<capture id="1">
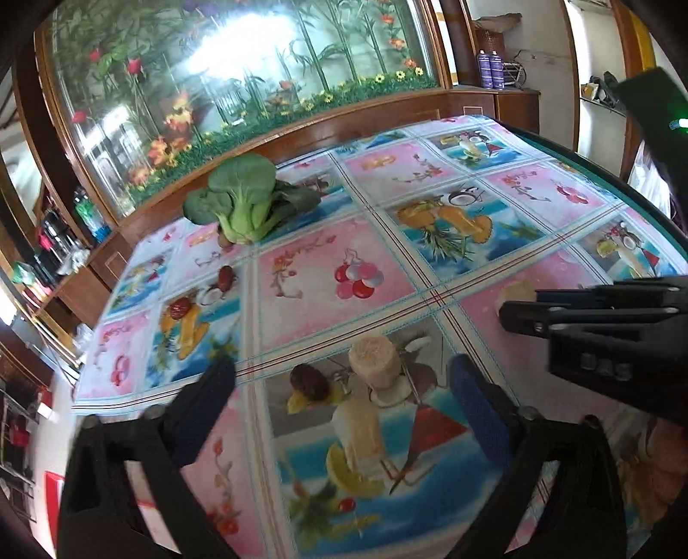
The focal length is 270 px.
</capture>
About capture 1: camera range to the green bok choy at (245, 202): 27.3cm.
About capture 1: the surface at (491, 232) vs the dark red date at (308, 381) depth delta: 6.2cm.
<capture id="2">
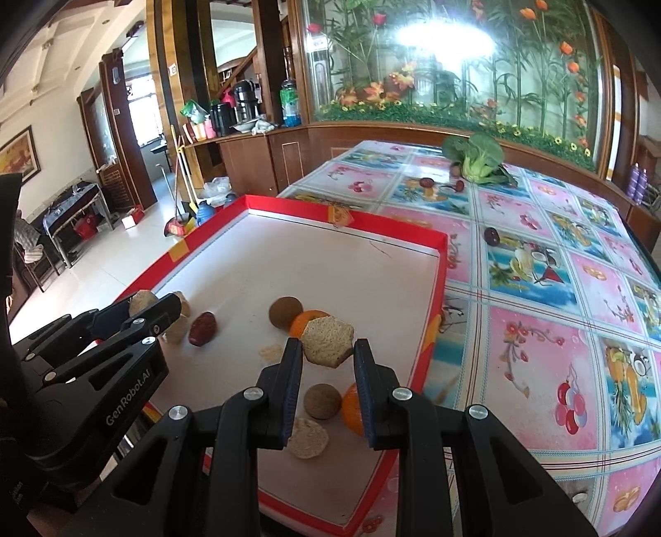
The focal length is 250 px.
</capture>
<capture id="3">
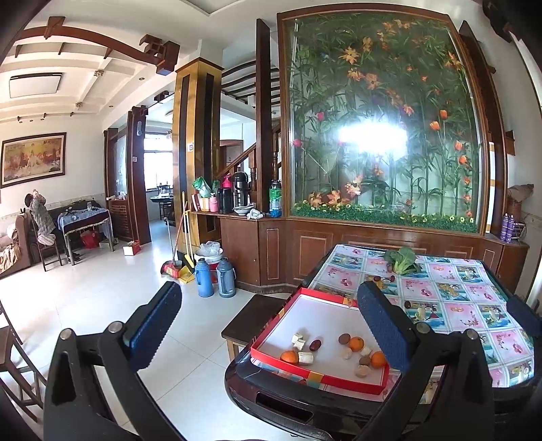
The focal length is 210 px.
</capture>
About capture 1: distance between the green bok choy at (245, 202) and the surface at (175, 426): 25.7cm.
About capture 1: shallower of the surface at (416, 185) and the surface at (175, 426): The surface at (175, 426).
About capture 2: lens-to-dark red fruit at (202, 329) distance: 17.4cm.
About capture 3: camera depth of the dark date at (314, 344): 35.7cm.
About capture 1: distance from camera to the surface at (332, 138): 102.1cm.
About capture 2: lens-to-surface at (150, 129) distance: 309.3cm.
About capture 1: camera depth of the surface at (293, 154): 101.8cm.
